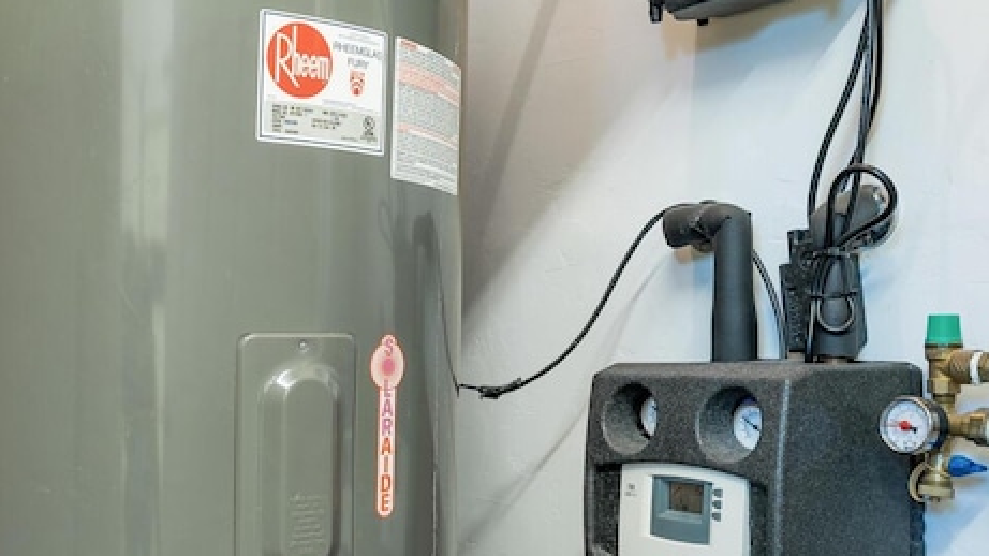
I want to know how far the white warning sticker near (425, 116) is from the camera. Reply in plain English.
I'd say 1.45 m.
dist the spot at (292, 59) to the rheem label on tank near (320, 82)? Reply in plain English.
Around 0.04 m, point to point.
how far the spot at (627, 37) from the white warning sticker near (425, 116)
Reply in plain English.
Looks like 0.46 m.
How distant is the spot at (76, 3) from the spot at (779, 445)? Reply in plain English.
~0.76 m
